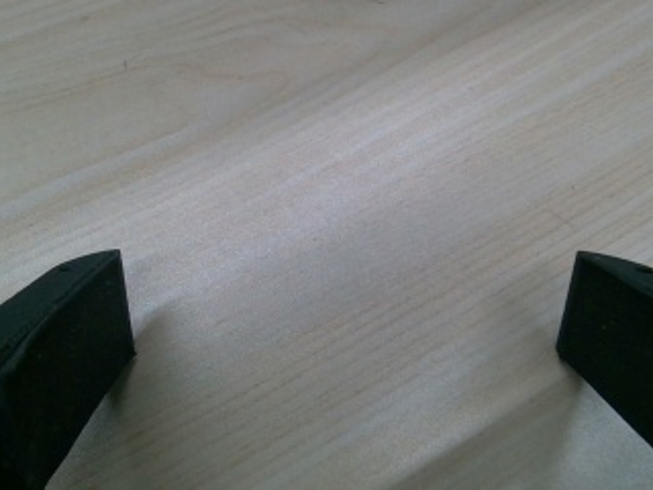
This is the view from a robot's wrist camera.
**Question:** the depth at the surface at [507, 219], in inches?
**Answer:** About 4.5 inches

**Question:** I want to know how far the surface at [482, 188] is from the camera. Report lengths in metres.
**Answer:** About 0.119 metres

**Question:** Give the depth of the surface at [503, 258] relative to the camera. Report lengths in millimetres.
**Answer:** About 111 millimetres

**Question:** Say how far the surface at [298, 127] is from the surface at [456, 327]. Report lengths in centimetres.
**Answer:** About 6.8 centimetres

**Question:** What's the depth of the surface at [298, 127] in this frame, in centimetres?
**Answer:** About 12.5 centimetres

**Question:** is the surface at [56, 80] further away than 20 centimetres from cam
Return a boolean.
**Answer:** False

